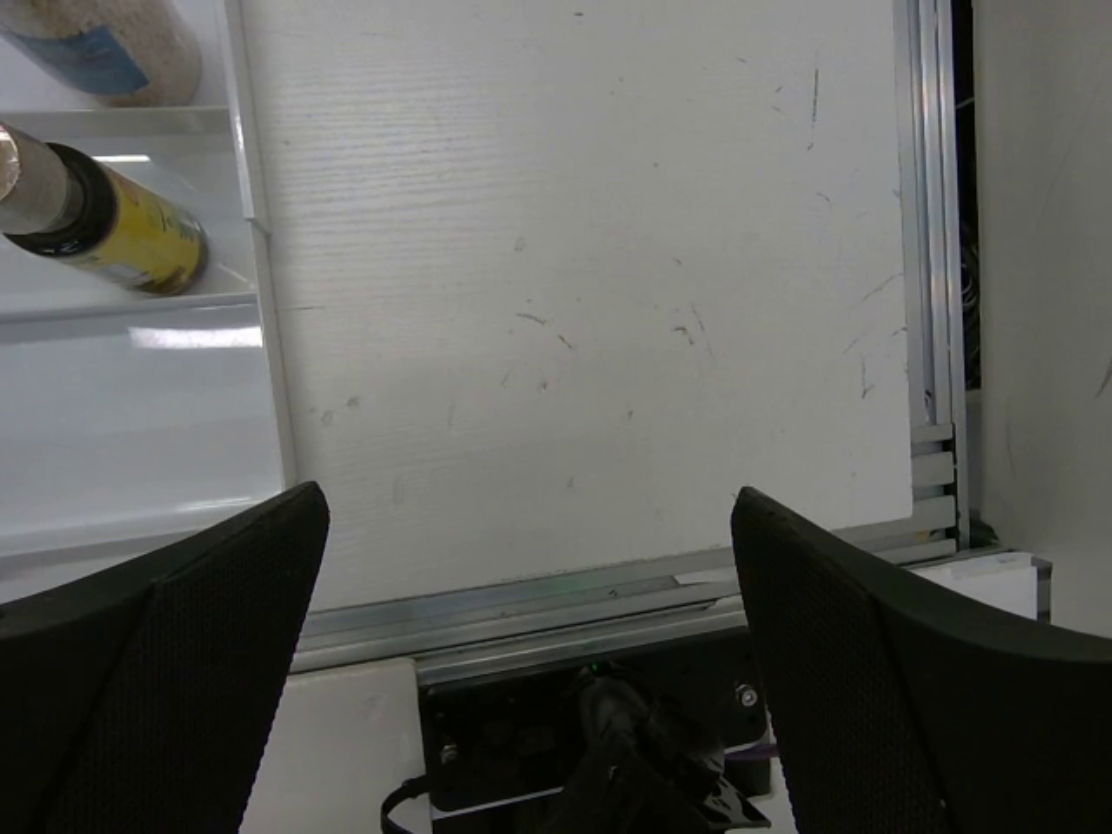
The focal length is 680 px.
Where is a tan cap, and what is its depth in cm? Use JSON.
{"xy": [32, 172], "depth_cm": 18.1}
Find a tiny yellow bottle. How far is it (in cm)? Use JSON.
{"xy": [75, 212], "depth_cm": 20.6}
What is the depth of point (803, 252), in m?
0.391
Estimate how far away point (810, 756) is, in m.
0.103
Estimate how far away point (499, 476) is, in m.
0.366
